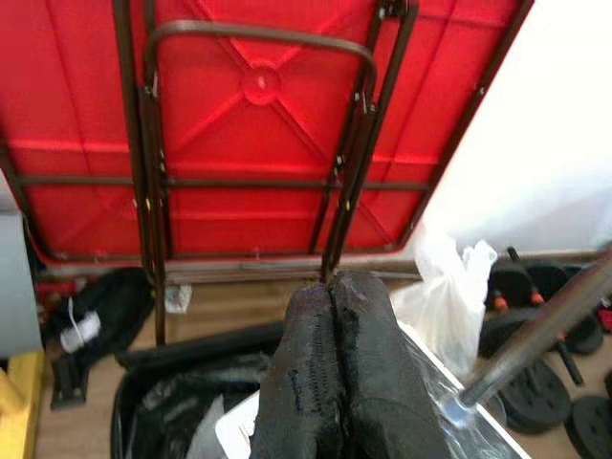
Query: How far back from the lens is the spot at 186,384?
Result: 63.4 centimetres
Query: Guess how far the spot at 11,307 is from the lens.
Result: 64.9 centimetres
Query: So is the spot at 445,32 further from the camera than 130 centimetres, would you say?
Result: no
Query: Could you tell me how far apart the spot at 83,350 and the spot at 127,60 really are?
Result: 67.7 centimetres
